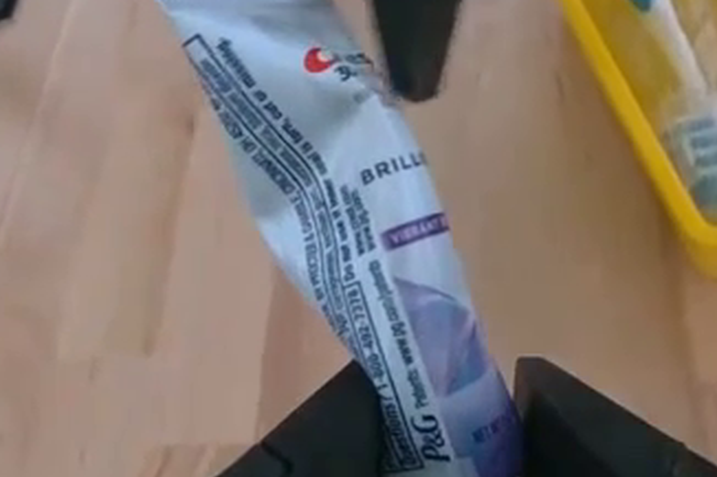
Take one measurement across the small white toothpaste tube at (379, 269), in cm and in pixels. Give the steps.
Real size: about 2.0 cm
Endpoints: (311, 301), (449, 238)
Size in the image = sqrt((449 - 311)^2 + (301 - 238)^2) = 152 px
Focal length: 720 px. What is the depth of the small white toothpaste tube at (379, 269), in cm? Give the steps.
Distance from the camera = focal length * real size / size in the image = 720 * 2.0 / 152 = 9.5 cm
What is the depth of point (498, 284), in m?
0.23
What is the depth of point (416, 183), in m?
0.09
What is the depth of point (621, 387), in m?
0.21
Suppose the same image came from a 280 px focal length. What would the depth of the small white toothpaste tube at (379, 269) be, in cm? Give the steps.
Distance from the camera = focal length * real size / size in the image = 280 * 2.0 / 152 = 3.7 cm
